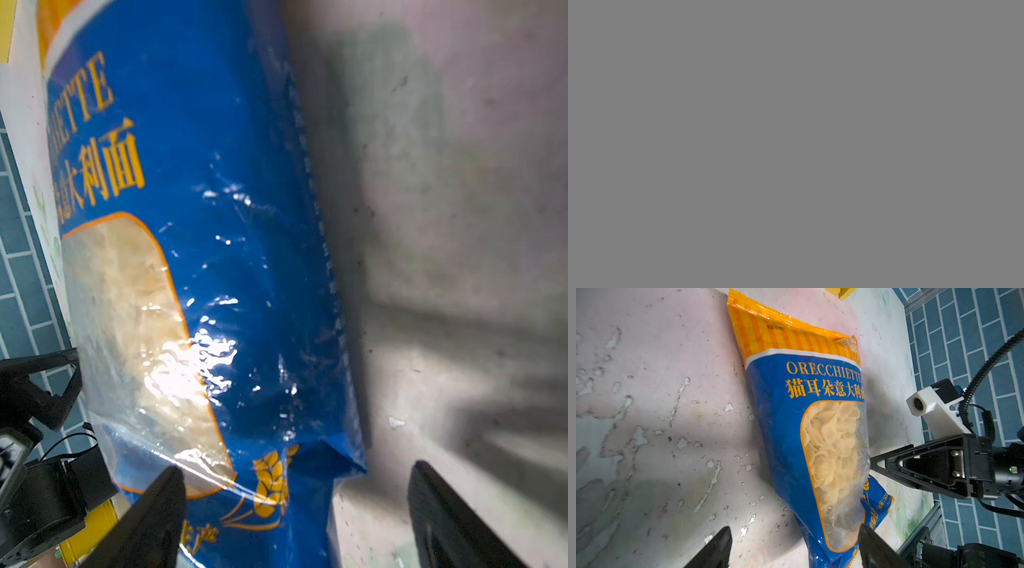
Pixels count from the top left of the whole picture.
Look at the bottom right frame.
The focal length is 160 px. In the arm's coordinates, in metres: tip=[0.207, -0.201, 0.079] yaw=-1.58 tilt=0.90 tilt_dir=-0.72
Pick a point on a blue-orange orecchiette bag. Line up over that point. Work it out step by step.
Blue-orange orecchiette bag: at (794, 433)
Spot straight below the gripper: (744, 510)
Gap right in the picture ≈ 0.018 m
Gap up in the picture ≈ 0.062 m
Picture right, in the arm's axes = (cos(yaw), sin(yaw)) = (cos(-1.58), sin(-1.58)) = (-0.009, -1.000)
Picture up, in the arm's axes = (-sin(yaw), cos(yaw)) = (1.000, -0.009)
Move = gap right · picture right + gap up · picture up = 0.018 · (-0.009, -1.000) + 0.062 · (1.000, -0.009) = (0.062, -0.019) m
Goal = tip + move = (0.207, -0.201) + (0.062, -0.019) = (0.269, -0.220) m
Length of the move = √(0.062² + (-0.019)²) = 0.065 m
Already lined up (within 0.02 m)? 0.065 ≥ 0.02, so no
